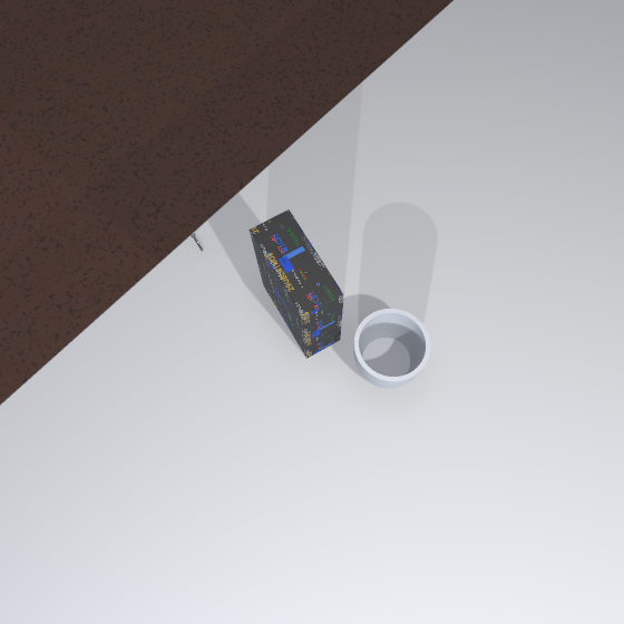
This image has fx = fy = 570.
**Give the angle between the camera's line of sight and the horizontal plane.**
69 degrees

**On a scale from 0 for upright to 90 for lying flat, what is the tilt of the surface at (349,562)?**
90 degrees

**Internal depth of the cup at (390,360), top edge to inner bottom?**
6 centimeters

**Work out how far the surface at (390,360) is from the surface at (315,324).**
12 centimeters

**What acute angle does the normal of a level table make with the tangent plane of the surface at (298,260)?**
90 degrees

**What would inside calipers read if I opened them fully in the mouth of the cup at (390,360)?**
6 centimeters

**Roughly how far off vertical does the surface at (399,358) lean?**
90 degrees

